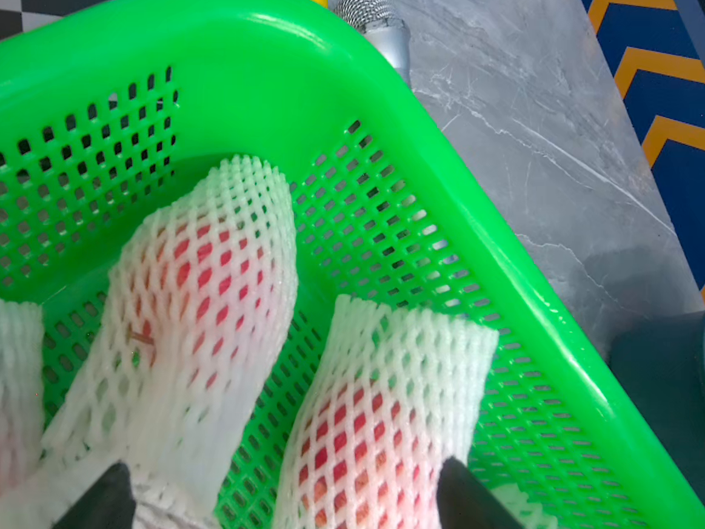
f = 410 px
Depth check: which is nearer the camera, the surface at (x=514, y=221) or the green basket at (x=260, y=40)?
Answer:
The green basket at (x=260, y=40)
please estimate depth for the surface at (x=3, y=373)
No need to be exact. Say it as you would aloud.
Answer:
Ten centimetres
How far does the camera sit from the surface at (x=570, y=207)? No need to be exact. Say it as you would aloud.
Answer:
Thirty-eight centimetres
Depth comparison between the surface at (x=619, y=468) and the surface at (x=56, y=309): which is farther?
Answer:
The surface at (x=619, y=468)
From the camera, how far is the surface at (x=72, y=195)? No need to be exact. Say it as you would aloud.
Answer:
Thirteen centimetres
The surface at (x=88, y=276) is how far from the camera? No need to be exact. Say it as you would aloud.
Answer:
Sixteen centimetres
